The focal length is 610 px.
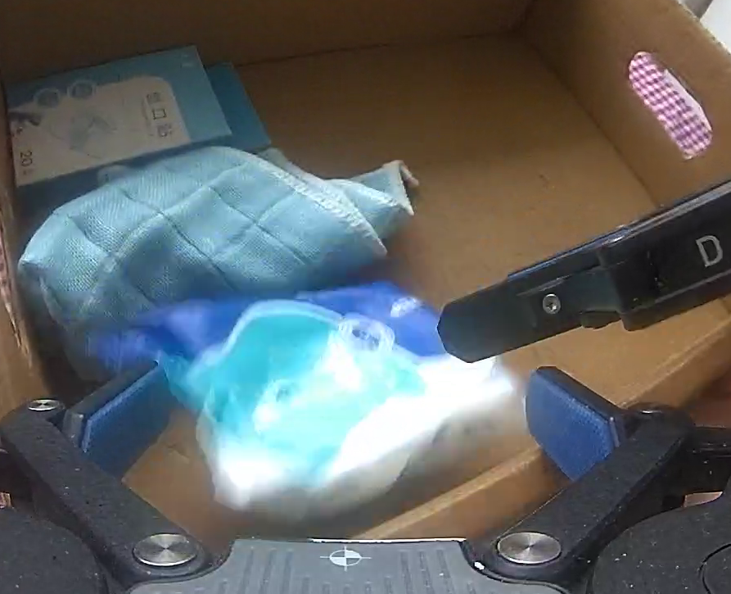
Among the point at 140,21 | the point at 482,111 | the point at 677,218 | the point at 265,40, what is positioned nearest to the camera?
the point at 677,218

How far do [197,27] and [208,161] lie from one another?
0.092 m

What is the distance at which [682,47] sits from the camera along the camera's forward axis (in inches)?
12.32

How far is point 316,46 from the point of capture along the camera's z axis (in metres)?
0.349

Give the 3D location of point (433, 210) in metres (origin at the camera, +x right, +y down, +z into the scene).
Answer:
(0.036, -0.045, 0.319)

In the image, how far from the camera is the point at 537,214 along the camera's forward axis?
1.103 ft

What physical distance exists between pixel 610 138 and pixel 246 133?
24.4 cm

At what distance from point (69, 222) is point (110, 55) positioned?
0.400 feet

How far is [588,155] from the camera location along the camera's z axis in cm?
37.4

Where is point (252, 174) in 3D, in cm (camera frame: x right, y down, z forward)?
(-4.9, -5.3, 26.1)

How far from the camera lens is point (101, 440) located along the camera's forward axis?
0.334 ft

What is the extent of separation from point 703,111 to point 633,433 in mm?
305

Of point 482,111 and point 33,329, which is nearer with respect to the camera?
point 33,329

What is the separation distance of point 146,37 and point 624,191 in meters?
0.300

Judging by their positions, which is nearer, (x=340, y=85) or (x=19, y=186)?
(x=19, y=186)

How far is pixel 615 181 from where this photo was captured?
36.9cm

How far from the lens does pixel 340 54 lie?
35.9cm

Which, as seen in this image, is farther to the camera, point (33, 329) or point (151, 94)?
point (151, 94)

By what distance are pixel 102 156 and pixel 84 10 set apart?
7.5cm

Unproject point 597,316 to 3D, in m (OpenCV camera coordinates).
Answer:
(0.051, 0.005, 0.131)

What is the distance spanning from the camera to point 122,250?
8.61 inches

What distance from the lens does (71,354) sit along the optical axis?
8.54 inches

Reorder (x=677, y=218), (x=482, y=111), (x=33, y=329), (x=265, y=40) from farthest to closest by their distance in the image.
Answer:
(x=482, y=111), (x=265, y=40), (x=33, y=329), (x=677, y=218)
